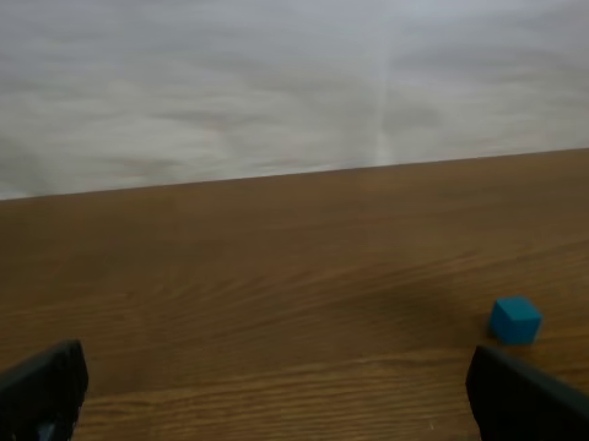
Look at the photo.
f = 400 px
In this picture, how far from the camera is the blue cube? Round it. 0.31 m
For alignment with the blue cube, would you move the gripper left or right? right
